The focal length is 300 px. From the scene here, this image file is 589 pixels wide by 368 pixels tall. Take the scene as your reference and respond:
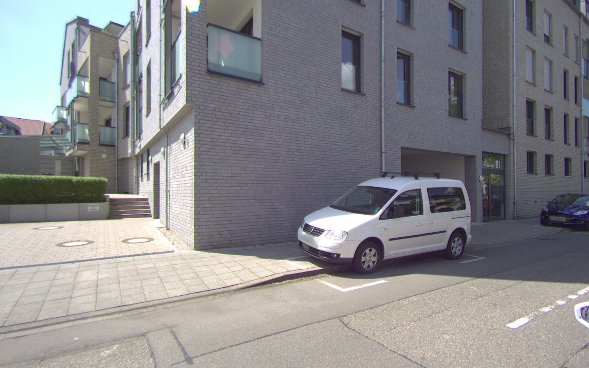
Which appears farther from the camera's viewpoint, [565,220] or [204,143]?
[565,220]

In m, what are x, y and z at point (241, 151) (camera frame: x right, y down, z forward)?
(-1.40, -0.84, 7.68)

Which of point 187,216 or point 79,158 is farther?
point 79,158

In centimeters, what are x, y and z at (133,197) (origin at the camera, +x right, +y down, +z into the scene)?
(-730, 50, 1352)

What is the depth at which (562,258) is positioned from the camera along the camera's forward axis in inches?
268

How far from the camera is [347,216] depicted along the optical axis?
5.78 meters

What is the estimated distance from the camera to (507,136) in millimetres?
16021

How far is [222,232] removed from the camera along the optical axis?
740 cm

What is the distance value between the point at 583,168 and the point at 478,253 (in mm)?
23961

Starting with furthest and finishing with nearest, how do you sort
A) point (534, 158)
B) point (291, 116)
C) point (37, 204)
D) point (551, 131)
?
1. point (551, 131)
2. point (534, 158)
3. point (37, 204)
4. point (291, 116)

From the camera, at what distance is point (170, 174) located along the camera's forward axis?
905cm

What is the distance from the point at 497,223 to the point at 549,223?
8.29ft

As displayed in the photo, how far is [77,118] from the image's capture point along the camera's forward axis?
21.1 metres

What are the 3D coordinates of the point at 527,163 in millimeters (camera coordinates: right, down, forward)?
(13605, -1283, 17843)

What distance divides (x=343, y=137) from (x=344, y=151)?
424mm

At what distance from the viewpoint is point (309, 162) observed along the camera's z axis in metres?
8.89

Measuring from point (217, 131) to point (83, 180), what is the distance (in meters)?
7.90

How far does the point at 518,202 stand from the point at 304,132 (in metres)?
14.5

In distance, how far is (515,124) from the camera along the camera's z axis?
16555 millimetres

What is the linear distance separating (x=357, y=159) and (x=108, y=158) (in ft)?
54.2

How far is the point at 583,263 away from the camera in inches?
248

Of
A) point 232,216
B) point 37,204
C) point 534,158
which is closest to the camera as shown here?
point 232,216

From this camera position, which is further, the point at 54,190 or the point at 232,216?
the point at 54,190
